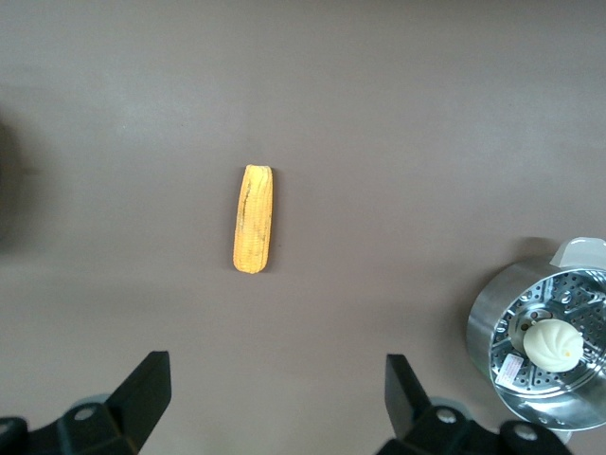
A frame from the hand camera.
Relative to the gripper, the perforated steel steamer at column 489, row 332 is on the right.
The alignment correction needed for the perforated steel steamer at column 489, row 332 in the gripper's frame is 26.9 cm right and 12.2 cm down.
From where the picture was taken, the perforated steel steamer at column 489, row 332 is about 50.5 cm away.
